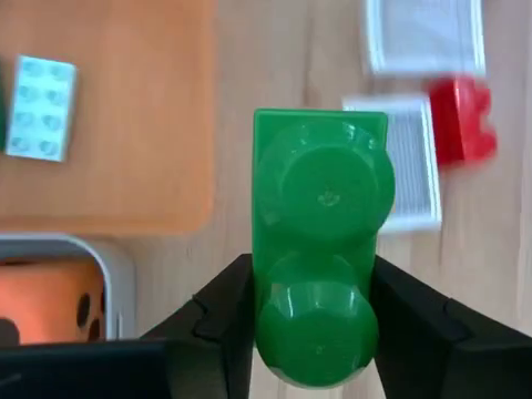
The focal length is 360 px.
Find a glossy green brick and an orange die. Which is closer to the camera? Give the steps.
Glossy green brick: pixel (320, 239), depth ≈ 7.3 cm
Orange die: pixel (12, 305), depth ≈ 15.1 cm
Depths: 7.3 < 15.1
Answer: glossy green brick
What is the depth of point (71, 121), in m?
0.236
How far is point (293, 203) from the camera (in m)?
0.072
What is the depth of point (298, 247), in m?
0.078
